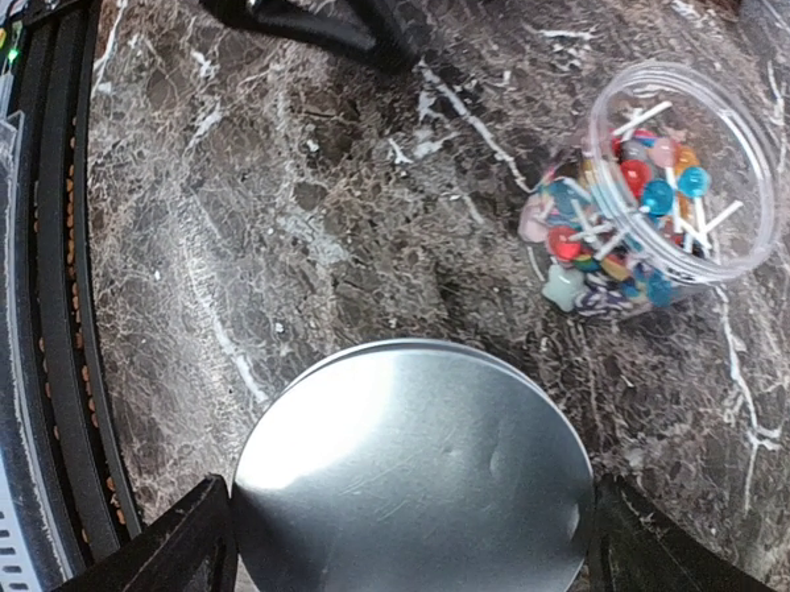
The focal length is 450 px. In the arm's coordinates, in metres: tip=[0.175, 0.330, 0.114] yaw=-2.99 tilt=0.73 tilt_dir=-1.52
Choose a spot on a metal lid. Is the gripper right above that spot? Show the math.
Metal lid: at (414, 466)
Spot straight below the gripper: (411, 505)
Gap right in the image ≈ 0.001 m
Gap up in the image ≈ 0.010 m
Image right, in the arm's axes = (cos(yaw), sin(yaw)) = (cos(-2.99), sin(-2.99)) = (-0.989, -0.151)
Image up, in the arm's axes = (-sin(yaw), cos(yaw)) = (0.151, -0.989)
Move = gap right × image right + gap up × image up = 0.001 × (-0.989, -0.151) + 0.010 × (0.151, -0.989) = (0.001, -0.010) m
New position = tip + move = (0.175, 0.330) + (0.001, -0.010) = (0.176, 0.320) m
Distance to move = √(0.001² + (-0.010)²) = 0.010 m
Lined up (within 0.02 m)? 0.010 < 0.02, so yes
